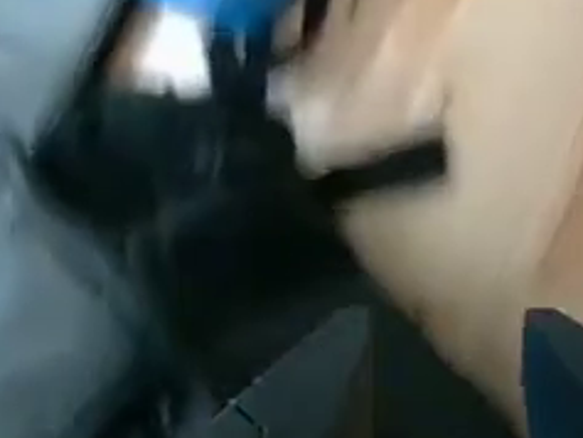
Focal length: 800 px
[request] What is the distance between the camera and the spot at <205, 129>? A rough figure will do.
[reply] Roughly 0.35 meters.
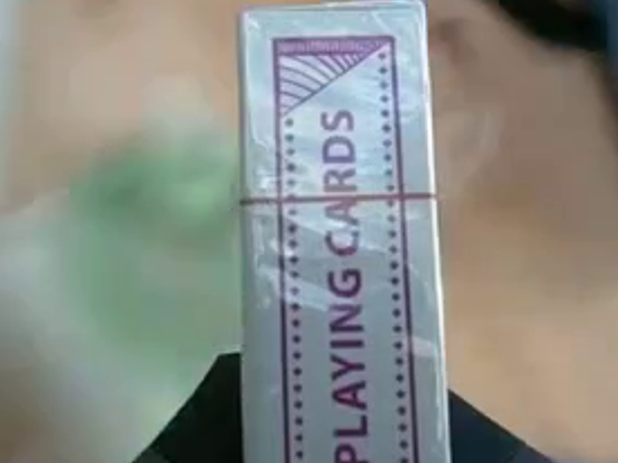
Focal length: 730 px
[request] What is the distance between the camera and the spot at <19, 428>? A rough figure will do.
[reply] Roughly 0.16 meters.
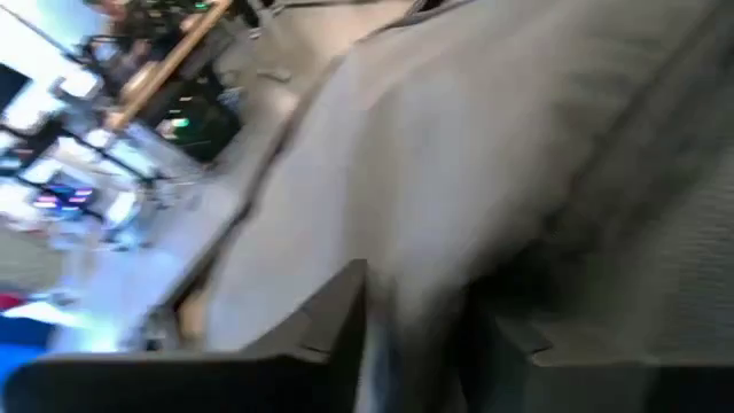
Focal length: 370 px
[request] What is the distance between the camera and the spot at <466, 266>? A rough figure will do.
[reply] Roughly 0.08 meters.
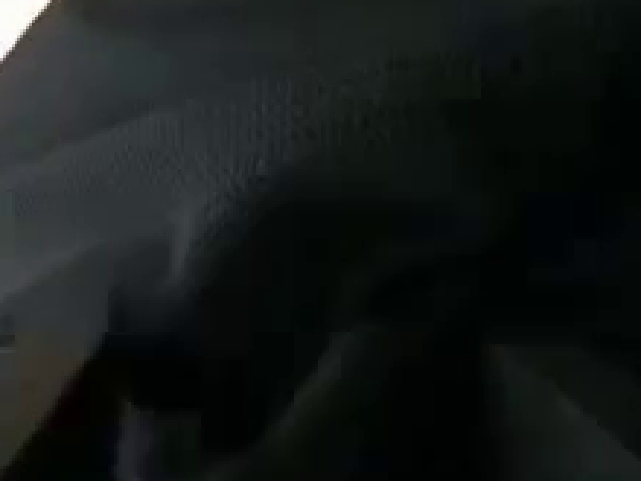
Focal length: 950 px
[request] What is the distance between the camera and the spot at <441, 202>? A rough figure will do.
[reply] Roughly 0.10 meters.
